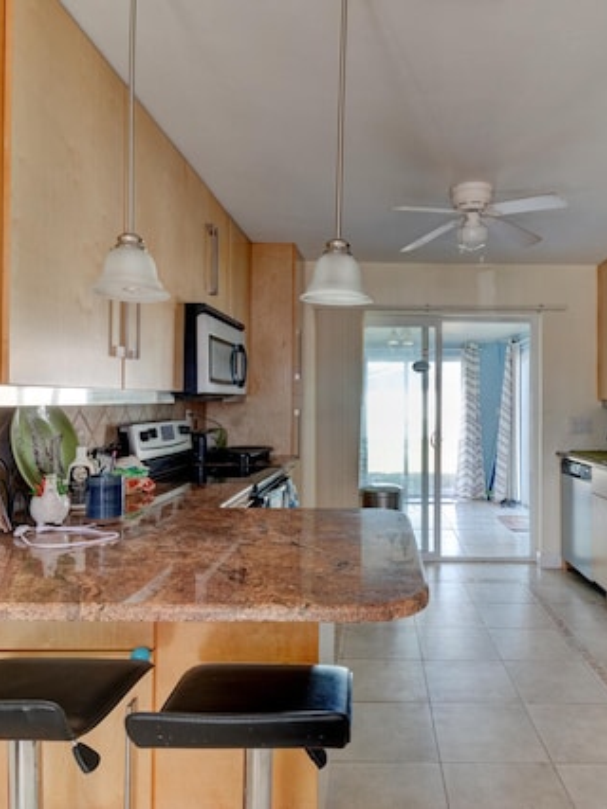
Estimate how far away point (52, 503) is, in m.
1.571
